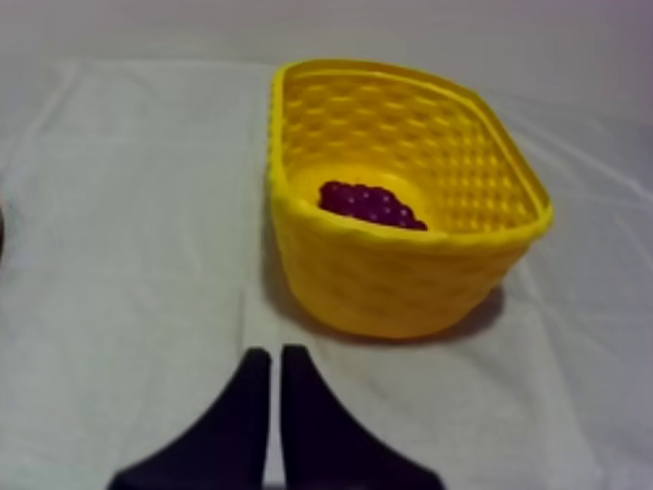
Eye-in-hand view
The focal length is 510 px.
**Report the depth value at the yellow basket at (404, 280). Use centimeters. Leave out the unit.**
27.5

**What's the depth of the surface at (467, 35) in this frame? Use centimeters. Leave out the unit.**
60.3

